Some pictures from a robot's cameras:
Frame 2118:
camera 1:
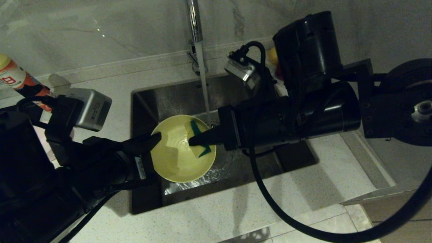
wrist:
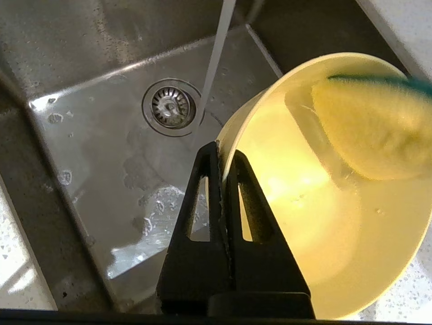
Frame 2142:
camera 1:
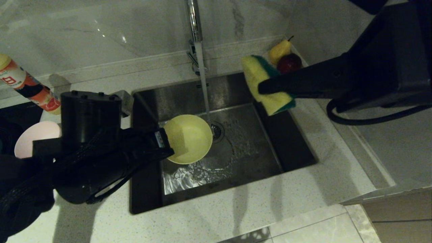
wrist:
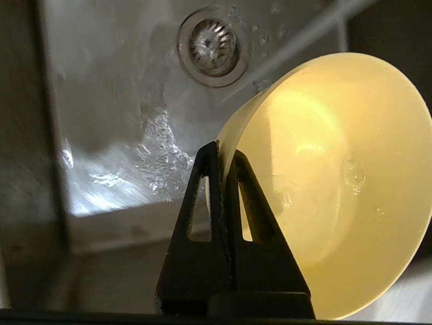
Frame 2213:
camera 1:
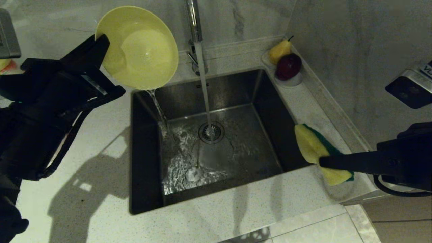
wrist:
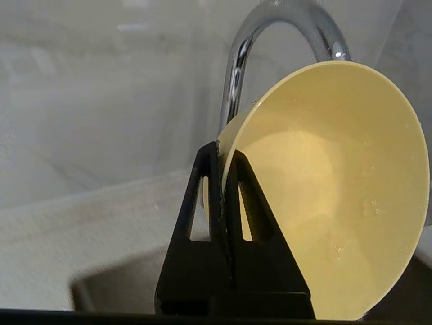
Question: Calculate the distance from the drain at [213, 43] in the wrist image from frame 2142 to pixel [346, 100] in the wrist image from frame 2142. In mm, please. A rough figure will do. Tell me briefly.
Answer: About 340 mm, straight-line.

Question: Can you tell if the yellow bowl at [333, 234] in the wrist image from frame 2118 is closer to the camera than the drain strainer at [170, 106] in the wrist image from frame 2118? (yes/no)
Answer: Yes

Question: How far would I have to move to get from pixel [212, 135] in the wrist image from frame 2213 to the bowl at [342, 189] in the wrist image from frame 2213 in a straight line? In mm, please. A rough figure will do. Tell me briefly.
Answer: Approximately 349 mm.

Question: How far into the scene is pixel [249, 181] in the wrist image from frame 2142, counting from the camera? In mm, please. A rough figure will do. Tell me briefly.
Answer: Around 112 mm.

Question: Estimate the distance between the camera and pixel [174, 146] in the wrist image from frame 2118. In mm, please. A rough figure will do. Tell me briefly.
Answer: Approximately 532 mm.

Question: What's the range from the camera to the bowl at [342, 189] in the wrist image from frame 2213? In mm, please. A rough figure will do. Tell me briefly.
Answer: About 186 mm.

